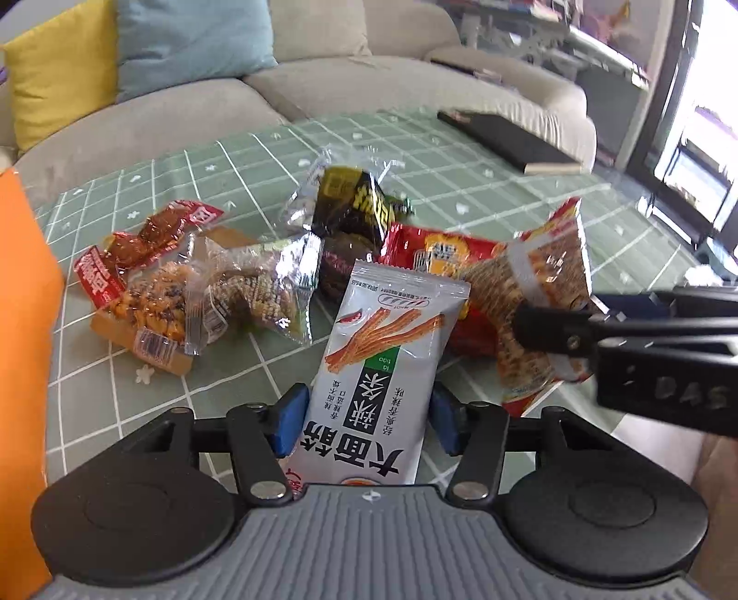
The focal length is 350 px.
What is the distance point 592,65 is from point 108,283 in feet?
6.519

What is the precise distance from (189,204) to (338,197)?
0.152m

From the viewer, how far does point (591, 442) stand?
7.2 centimetres

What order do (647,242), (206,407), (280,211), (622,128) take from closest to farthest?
(206,407), (280,211), (647,242), (622,128)

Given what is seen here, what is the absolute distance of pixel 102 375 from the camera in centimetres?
16.1

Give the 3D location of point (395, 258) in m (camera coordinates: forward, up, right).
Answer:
(0.211, 0.031, 0.015)

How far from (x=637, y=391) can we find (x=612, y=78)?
2375 millimetres

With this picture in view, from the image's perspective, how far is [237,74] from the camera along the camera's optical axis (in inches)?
26.56

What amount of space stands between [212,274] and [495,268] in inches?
5.71

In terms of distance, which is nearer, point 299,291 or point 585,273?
point 585,273

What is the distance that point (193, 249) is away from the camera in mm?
185

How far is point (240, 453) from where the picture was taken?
73 millimetres

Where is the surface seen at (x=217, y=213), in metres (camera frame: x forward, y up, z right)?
(0.262, 0.080, -0.129)

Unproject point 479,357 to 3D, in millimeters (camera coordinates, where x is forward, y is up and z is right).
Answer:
(192, -29, 63)

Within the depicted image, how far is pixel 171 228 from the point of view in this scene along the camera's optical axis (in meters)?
0.240

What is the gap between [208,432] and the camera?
85 millimetres

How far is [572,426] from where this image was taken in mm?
79

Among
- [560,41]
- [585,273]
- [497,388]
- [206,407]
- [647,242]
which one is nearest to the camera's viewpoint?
[585,273]

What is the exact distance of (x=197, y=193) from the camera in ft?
0.972

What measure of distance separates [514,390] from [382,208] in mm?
141

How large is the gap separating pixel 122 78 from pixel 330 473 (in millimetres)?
1001

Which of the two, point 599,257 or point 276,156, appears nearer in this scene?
point 599,257

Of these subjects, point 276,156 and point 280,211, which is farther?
point 276,156
